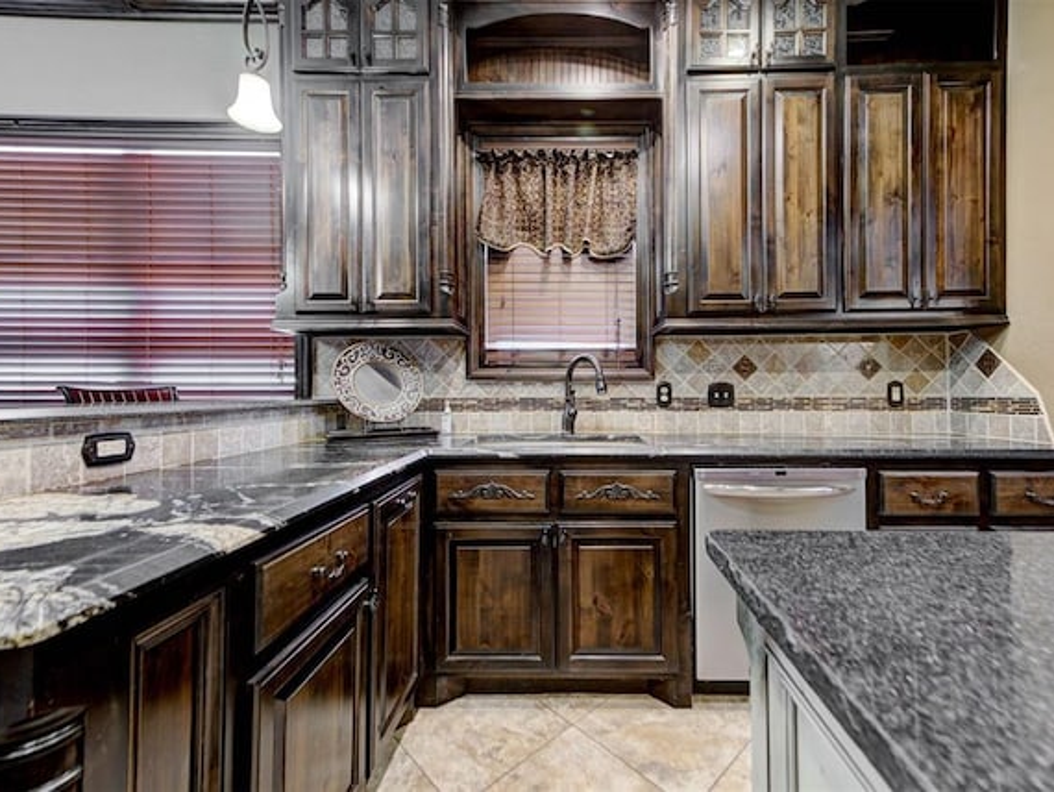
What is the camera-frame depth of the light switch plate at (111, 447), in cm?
133.9
